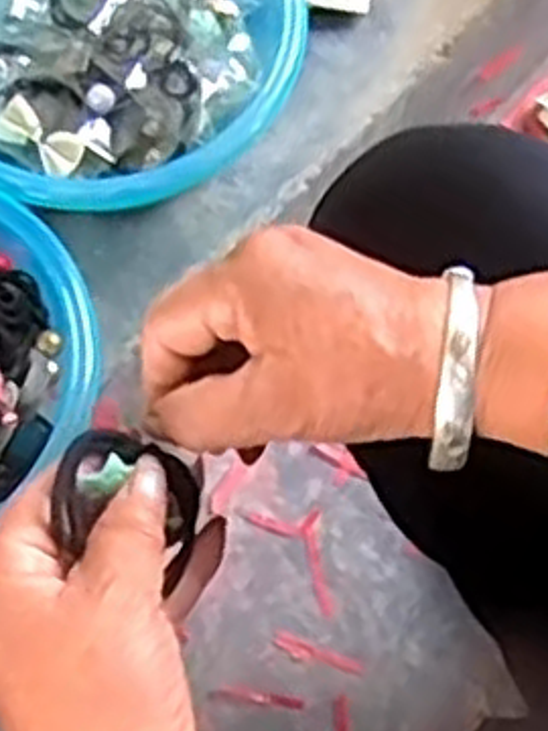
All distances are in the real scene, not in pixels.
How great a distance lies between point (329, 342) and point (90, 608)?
0.104 m

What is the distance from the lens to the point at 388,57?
2.539 feet

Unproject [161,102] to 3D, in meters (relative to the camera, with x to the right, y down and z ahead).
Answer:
(-0.063, -0.145, 0.702)

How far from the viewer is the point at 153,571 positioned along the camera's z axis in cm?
37.2

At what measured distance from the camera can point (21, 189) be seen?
66.0 centimetres

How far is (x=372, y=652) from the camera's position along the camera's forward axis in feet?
2.696

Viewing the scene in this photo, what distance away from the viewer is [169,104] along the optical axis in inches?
27.66

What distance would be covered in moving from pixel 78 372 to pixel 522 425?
322 mm

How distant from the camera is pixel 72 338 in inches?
25.61

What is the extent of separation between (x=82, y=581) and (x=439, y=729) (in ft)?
1.624

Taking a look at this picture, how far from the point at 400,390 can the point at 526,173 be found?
15.7 cm

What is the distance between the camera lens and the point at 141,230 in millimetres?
728

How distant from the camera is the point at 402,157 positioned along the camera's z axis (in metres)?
0.486

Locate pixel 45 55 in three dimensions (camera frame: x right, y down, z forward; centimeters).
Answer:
(-12.8, -17.2, 70.6)

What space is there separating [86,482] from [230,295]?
0.242ft

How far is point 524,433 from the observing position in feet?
1.252

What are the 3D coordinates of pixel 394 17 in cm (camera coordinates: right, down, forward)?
(7.4, -21.3, 78.6)

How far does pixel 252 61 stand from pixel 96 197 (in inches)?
5.79
